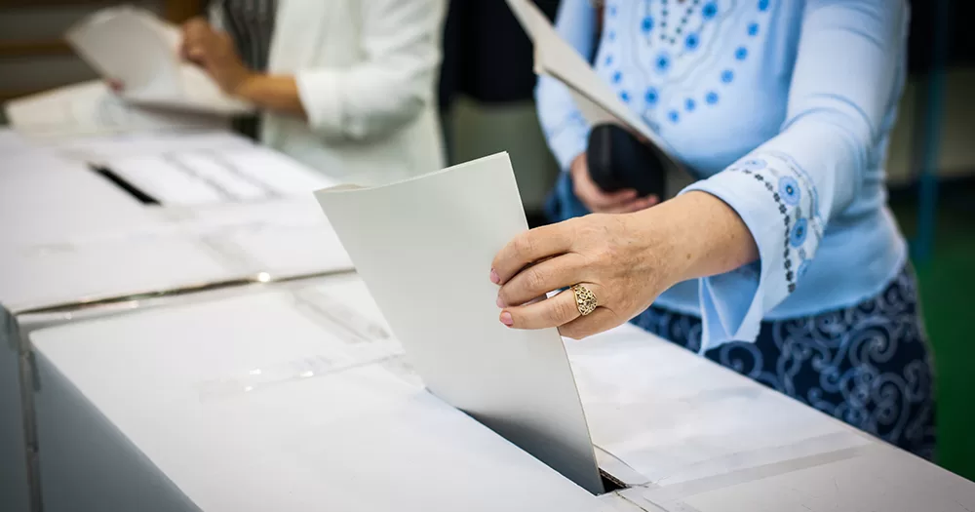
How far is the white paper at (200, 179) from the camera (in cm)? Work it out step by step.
Edge pixels: (97, 164), (333, 182)
Actual span ≈ 39.2 cm
Span in pixels = √((333 − 97)² + (182 − 164)²) = 237 px
Focal length ≈ 980 px
Depth = focal length × actual span ÷ span in pixels = 980 × 39.2 ÷ 237 = 162.1 cm
